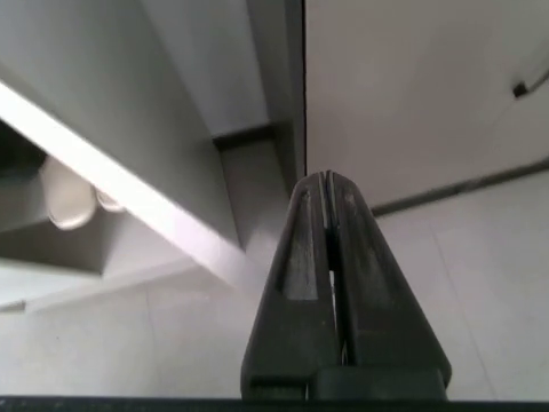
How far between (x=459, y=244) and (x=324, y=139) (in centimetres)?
68.8

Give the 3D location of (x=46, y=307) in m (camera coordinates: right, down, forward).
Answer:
(-0.586, 0.262, 1.002)

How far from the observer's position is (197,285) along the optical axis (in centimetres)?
97.1

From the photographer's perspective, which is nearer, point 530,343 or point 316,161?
point 316,161

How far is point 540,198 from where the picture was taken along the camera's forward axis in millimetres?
949

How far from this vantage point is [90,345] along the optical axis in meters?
0.980

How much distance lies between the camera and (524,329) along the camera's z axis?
0.880 m

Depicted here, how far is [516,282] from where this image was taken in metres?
0.908

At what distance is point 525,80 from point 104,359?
1055 millimetres

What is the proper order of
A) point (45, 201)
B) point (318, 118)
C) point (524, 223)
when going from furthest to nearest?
point (524, 223) → point (45, 201) → point (318, 118)

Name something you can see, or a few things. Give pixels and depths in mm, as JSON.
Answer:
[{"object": "beige slippers", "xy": [73, 200], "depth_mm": 649}]

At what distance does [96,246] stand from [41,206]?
0.241m

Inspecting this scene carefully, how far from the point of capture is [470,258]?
3.063 feet

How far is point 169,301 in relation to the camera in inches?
38.59

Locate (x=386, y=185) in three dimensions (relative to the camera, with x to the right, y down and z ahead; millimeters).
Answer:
(202, -36, 665)

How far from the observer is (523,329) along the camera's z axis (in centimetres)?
88.1

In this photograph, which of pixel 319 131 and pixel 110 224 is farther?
pixel 110 224

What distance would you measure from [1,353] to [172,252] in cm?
56.3
